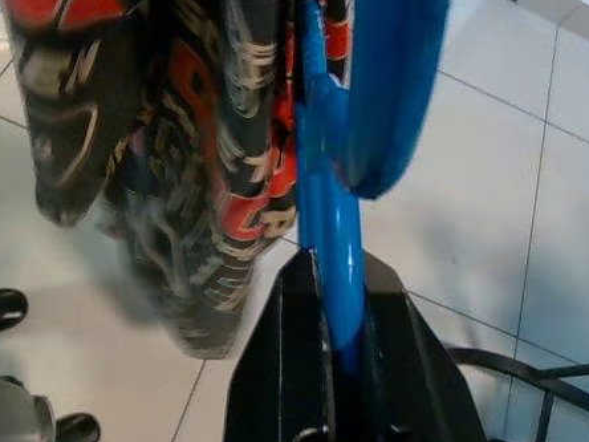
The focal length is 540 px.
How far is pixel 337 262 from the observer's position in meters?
0.083

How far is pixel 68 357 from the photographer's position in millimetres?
795

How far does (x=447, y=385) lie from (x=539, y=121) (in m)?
1.183

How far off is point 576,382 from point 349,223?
0.997 meters

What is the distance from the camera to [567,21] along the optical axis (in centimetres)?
123.3

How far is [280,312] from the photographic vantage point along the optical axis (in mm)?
79

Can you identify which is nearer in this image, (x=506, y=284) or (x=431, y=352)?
(x=431, y=352)

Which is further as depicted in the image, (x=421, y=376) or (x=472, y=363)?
(x=472, y=363)

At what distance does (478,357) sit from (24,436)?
0.658m

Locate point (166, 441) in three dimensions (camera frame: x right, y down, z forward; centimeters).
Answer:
(-18.5, 31.7, 78.5)

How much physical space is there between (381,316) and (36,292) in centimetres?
83.4

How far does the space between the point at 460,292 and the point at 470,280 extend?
30 millimetres

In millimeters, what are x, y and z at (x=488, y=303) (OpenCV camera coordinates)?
(340, 142, 946)

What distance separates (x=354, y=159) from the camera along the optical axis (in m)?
0.066

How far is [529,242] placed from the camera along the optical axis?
3.303 ft

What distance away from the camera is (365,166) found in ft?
0.217

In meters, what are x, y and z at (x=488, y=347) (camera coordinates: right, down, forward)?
(0.329, 0.212, 0.920)

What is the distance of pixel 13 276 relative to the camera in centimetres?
80.1

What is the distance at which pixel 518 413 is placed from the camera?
2.947 feet

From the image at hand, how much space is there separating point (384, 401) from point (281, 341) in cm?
1.5
